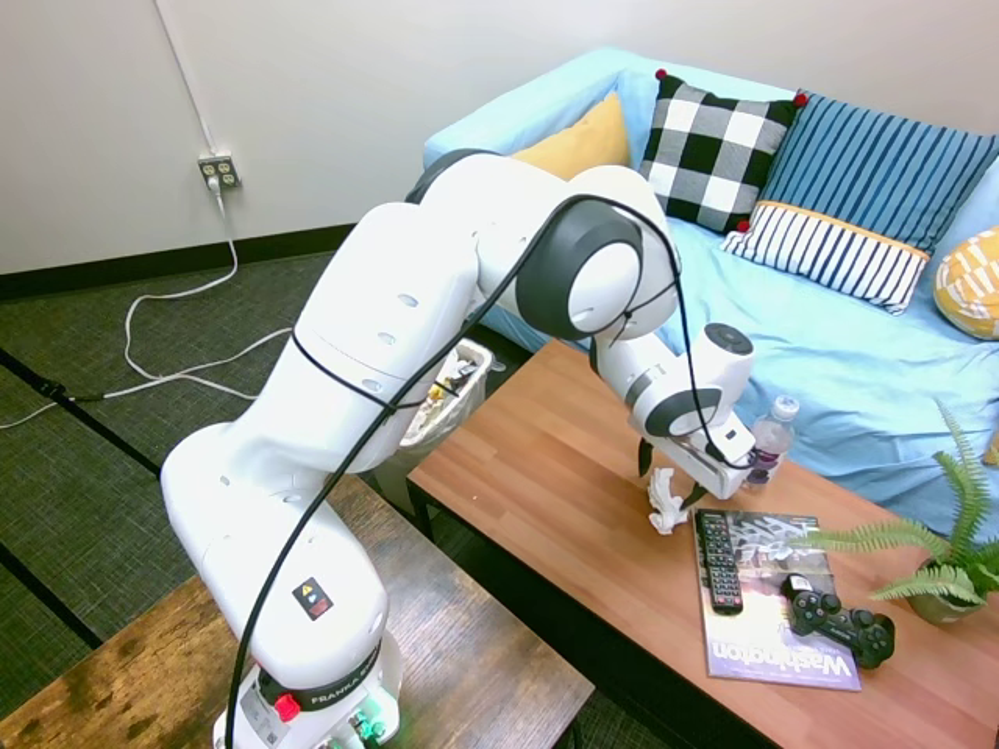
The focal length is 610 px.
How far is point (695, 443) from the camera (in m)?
0.866
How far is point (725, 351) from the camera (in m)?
0.764
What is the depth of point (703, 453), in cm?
87.5
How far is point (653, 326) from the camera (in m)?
0.605
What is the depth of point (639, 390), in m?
0.779
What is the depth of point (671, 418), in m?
0.759
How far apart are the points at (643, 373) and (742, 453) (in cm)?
19.7
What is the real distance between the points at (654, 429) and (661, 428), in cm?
0.9
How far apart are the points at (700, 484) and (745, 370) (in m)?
0.226
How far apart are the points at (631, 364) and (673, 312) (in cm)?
19.7
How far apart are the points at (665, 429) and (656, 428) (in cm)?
1.2
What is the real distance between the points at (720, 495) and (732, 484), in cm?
3.9
